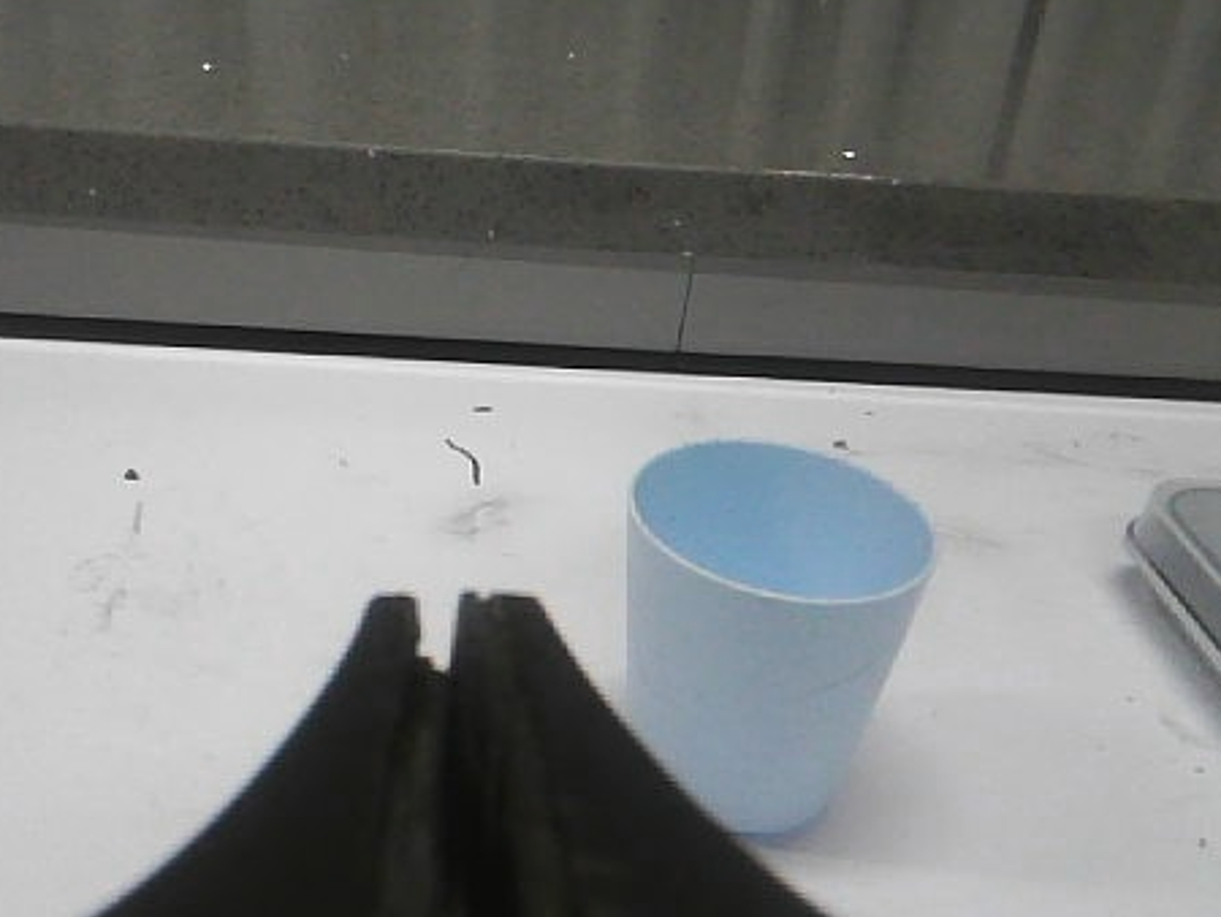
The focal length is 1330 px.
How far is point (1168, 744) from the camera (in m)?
0.39
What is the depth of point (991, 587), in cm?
45.8
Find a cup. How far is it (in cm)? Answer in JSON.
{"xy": [780, 562], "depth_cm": 37.2}
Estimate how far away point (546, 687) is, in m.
0.10
